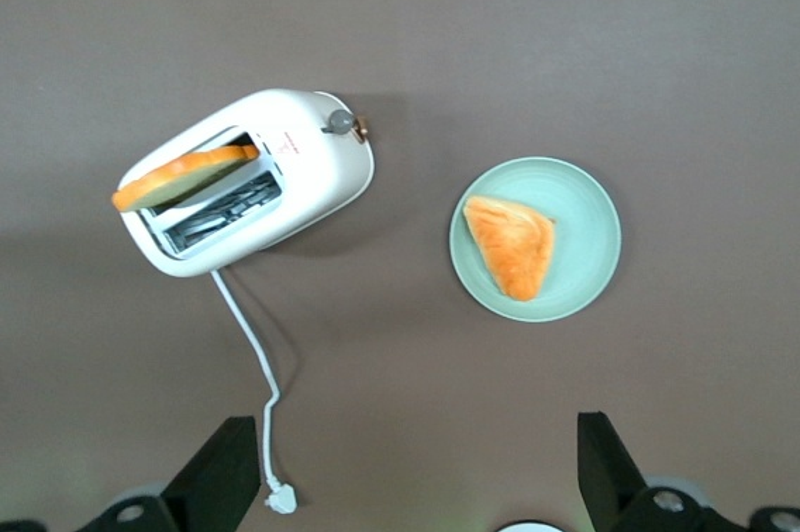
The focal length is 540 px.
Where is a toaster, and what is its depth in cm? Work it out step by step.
Position in the image: (314, 165)
Edge pixels: (213, 115), (280, 240)
Span in the image = √((280 - 213)² + (240 - 115)²) = 142 px
Real span ≈ 13.8 cm
Depth = focal length · real span / span in the image = 540 · 13.8 / 142 = 52.5 cm
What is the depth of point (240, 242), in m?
0.542
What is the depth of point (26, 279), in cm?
73.4
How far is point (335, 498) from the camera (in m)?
0.747
